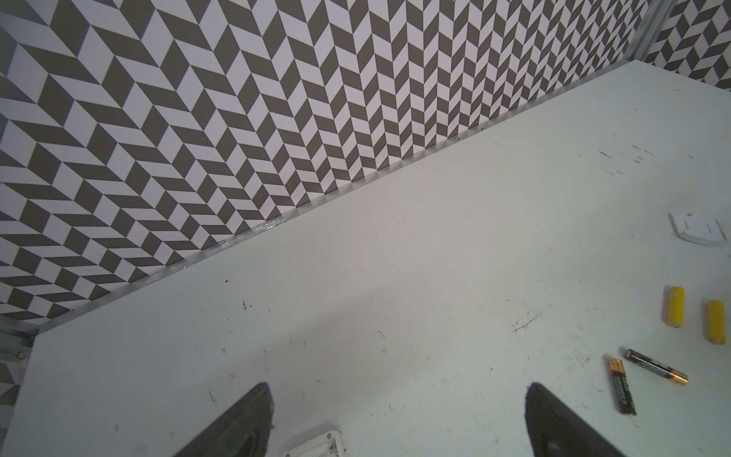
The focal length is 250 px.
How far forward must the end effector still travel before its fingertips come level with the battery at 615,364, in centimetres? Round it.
roughly 11 centimeters
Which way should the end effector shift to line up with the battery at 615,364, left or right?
right
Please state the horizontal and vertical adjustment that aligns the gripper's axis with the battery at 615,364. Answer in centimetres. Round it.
right by 21 centimeters, down by 11 centimeters
